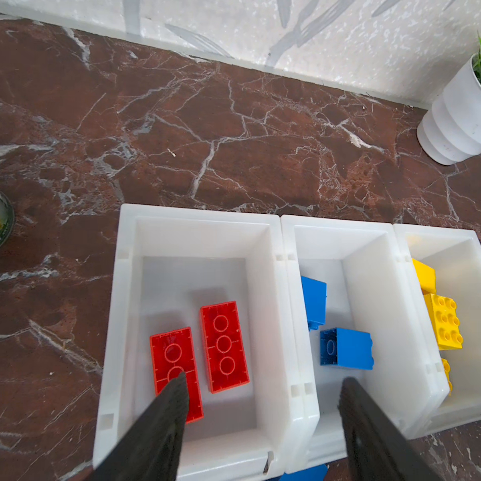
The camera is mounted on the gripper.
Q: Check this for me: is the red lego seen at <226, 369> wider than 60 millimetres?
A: No
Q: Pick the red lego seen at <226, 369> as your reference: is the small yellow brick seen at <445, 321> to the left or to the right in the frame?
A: right
